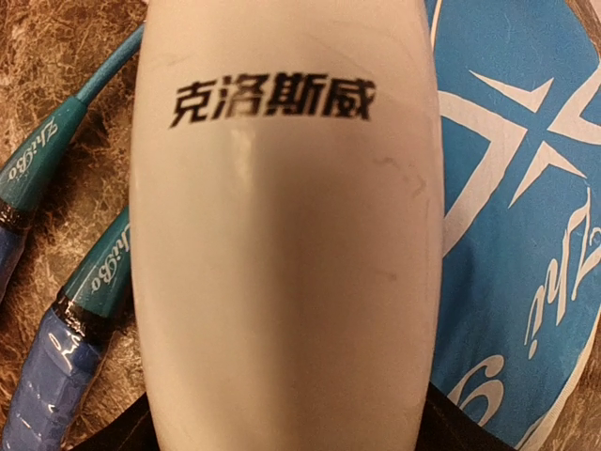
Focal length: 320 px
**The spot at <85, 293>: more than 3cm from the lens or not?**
Yes.

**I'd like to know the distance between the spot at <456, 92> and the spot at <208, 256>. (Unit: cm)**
12.9cm.

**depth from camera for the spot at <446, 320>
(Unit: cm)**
11.7cm.

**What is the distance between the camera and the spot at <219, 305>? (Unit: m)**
0.048m.

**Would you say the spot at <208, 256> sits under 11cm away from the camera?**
Yes.

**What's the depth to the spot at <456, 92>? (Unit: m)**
0.121m.

